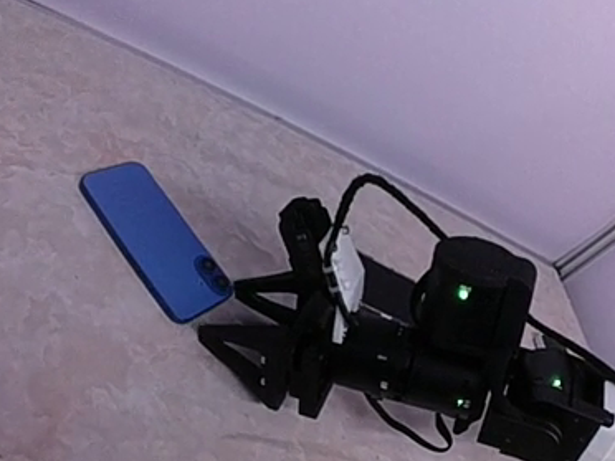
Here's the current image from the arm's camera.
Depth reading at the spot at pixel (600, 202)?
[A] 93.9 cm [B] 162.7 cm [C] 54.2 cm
[A]

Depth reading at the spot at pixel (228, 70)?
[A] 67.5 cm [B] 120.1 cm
[A]

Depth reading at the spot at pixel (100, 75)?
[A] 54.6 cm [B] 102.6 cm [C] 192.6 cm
[A]

